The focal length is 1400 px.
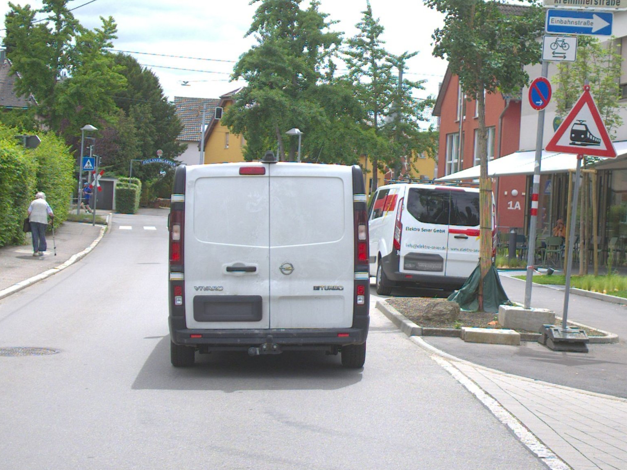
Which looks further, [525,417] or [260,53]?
[260,53]

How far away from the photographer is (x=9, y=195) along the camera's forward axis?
107 ft

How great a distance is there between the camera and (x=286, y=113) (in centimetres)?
5559

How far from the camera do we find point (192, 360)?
12819 millimetres

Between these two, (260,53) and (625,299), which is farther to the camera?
(260,53)

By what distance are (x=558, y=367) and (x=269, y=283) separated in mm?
3715

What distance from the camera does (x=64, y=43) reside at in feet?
210

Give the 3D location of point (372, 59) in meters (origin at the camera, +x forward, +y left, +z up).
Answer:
(75.56, -3.14, 9.42)

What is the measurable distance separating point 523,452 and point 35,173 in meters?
26.6

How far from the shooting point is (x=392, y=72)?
72.6 meters

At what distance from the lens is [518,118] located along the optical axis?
5451 centimetres

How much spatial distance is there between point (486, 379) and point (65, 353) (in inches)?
172

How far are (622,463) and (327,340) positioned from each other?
3747mm

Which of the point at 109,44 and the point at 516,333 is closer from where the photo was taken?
the point at 516,333

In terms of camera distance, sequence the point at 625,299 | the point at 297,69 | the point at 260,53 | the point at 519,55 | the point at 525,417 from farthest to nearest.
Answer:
the point at 260,53, the point at 297,69, the point at 625,299, the point at 519,55, the point at 525,417

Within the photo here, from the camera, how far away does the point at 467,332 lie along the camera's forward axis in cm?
1621

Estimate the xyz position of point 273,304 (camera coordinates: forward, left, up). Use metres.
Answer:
(12.25, 0.35, -0.60)

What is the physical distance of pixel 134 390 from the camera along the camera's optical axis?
1189 centimetres

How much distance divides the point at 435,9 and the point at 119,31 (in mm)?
49640

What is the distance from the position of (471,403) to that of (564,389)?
1847 millimetres

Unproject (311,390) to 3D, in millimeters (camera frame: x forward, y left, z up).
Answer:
(11877, 20, -1310)

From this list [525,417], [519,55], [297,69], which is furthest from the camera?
[297,69]

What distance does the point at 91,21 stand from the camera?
64951 mm
